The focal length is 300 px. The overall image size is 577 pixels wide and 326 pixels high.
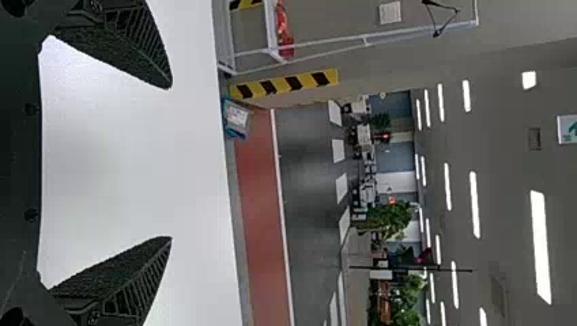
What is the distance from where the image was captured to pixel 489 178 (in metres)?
4.857

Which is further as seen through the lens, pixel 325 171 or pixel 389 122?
pixel 389 122

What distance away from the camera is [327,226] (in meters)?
5.437

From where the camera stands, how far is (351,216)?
889.9 cm

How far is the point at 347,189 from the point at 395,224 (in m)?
1.852

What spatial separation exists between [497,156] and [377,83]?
11.064 feet

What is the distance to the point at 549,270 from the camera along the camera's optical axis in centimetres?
318.9

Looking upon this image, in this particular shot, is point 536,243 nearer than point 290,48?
No

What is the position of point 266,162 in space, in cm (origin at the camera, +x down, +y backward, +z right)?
(0.6, -294.2, -22.5)

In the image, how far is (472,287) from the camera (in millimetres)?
6191

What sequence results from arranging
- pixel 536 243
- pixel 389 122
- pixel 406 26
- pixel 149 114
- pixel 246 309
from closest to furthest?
pixel 149 114 < pixel 406 26 < pixel 246 309 < pixel 536 243 < pixel 389 122

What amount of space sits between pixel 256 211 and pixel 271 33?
5.010 ft

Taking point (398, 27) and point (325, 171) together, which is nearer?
point (398, 27)

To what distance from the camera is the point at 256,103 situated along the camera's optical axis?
8.433 feet

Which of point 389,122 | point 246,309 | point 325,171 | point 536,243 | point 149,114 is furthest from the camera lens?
point 389,122

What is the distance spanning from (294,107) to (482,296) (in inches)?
204.85

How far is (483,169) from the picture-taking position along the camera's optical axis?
507.0 centimetres

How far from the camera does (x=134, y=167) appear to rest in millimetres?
296

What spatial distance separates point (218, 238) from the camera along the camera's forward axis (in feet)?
1.412

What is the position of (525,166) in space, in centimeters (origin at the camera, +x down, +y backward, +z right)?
(5.7, -354.2, 288.2)

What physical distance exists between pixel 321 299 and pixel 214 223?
465.7cm

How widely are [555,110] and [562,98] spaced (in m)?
0.152

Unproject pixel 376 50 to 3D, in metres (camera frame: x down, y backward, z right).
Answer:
(-0.702, -1.856, 0.554)
